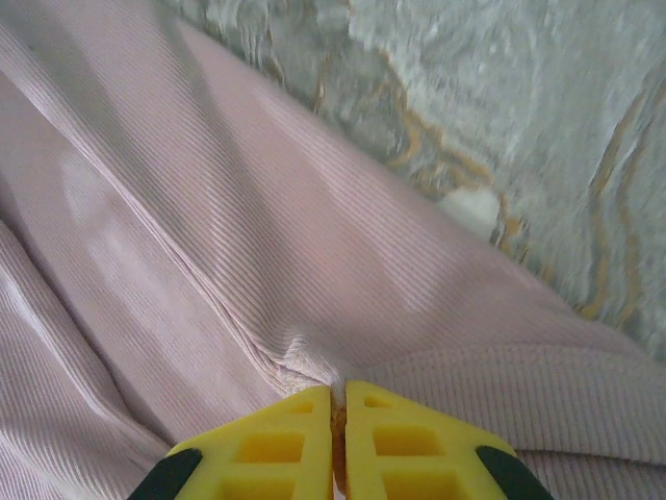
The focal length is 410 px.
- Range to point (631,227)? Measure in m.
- Around 0.110 metres.
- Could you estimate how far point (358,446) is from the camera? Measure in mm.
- Around 65 millimetres.
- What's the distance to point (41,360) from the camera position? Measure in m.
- Around 0.166 metres.
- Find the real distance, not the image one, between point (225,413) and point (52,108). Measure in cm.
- Around 14.9 centimetres.
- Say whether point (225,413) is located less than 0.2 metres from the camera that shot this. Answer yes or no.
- Yes.
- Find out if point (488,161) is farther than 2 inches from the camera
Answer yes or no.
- Yes.
